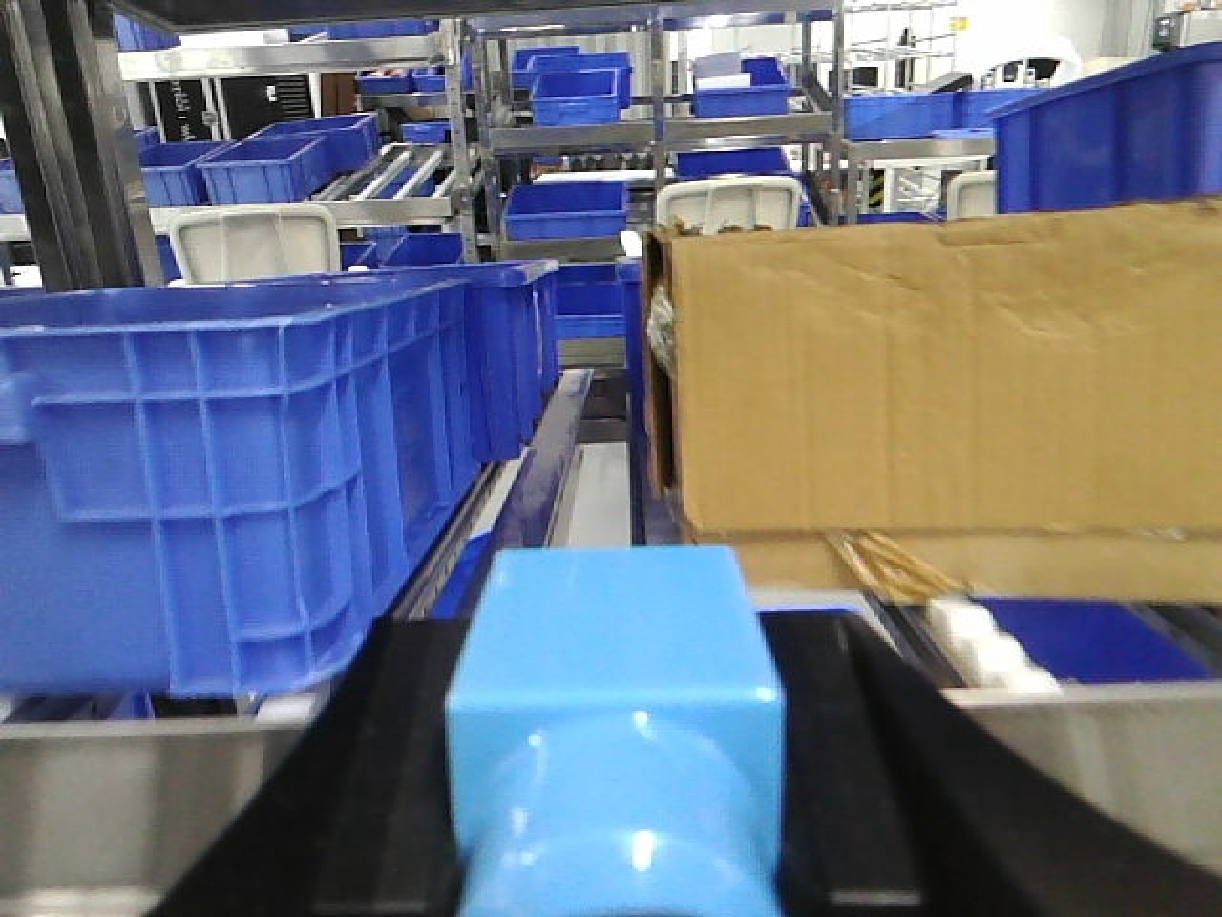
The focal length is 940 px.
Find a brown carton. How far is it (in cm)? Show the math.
Pixel: (936, 373)
Edge pixels: (932, 224), (932, 597)
Size in the image = 597 - 224 = 373 px
Physical size: about 18.3 cm
Distance from the camera = focal length * physical size / size in the image = 940 * 18.3 / 373 = 46.1 cm
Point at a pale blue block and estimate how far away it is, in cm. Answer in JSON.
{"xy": [617, 726], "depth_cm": 8.4}
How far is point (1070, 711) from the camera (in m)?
0.35
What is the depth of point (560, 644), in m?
0.09
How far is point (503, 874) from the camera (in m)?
0.07
